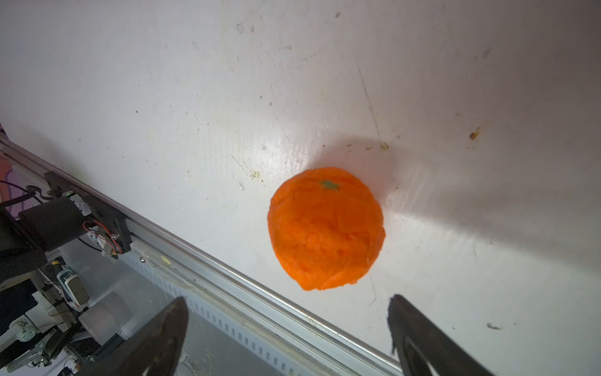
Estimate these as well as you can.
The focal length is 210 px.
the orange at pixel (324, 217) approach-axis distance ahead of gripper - 2.1 cm.
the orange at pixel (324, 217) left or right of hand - Right.
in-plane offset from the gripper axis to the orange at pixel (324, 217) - 1.5 cm right, 3.1 cm up.
